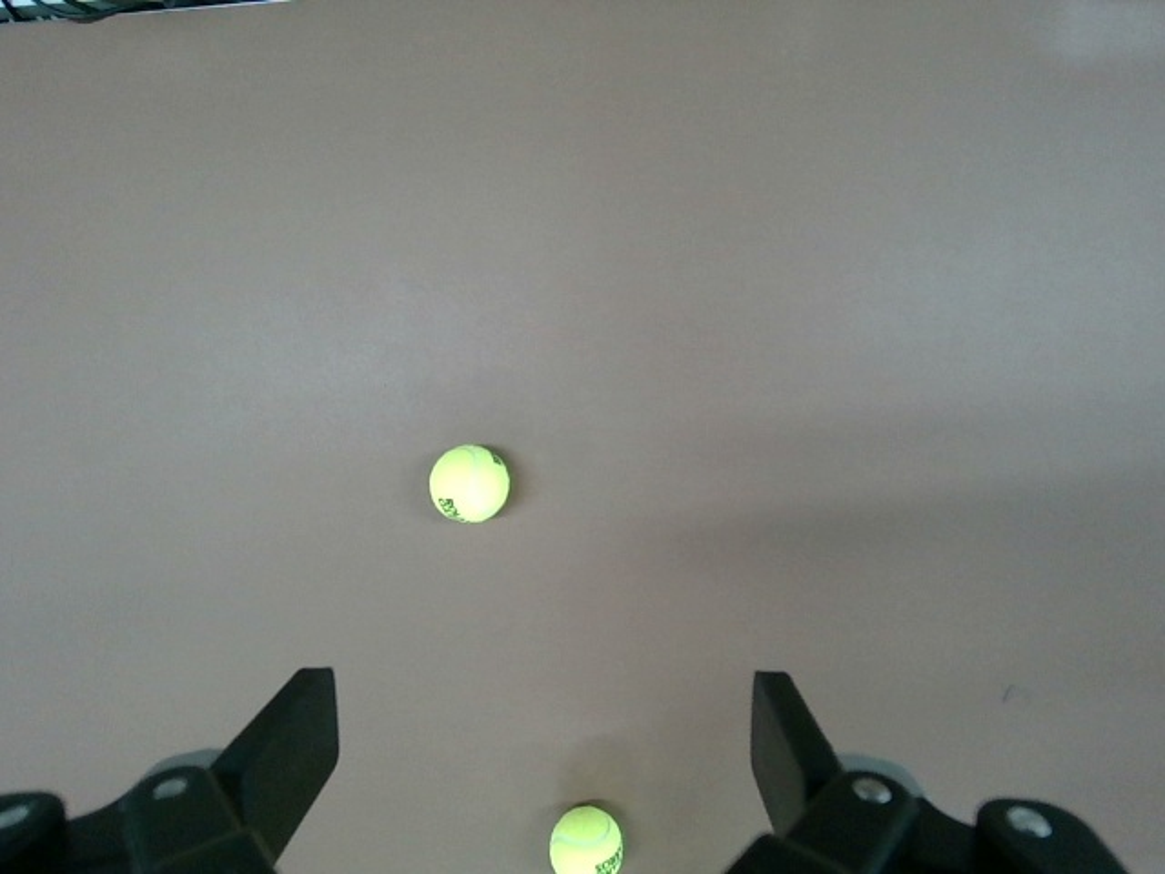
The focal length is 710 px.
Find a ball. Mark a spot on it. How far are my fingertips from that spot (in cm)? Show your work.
Where the fingertips would meet: at (543, 711), depth ≈ 16.4 cm
Ball: at (470, 477), depth ≈ 59.6 cm
Forward = object depth - fingertip depth = 59.6 - 16.4 = 43.2 cm
Right of the fingertips ≈ -8.9 cm
Down from the fingertips ≈ -3.4 cm
Straight-line distance = sqrt(forward^2 + right^2 + down^2) = sqrt(43.2^2 + (-8.9)^2 + (-3.4)^2) = 44.2 cm
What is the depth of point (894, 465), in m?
0.648
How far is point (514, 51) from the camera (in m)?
0.618
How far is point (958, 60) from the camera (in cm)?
61.7
